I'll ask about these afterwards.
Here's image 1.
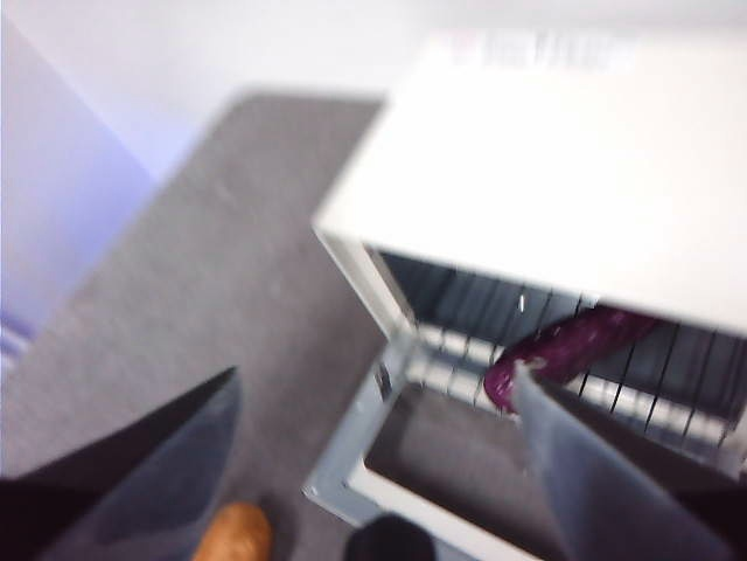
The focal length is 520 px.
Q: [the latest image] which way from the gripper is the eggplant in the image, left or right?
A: right
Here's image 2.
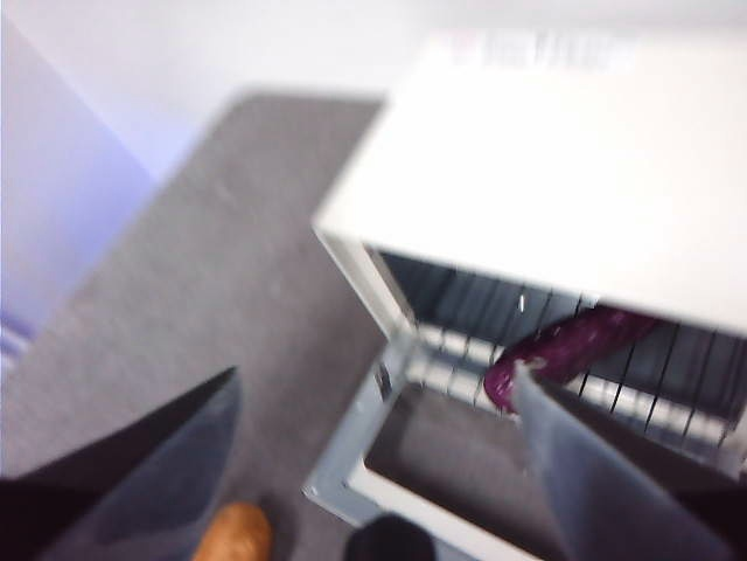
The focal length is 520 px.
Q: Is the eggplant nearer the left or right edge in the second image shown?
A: right
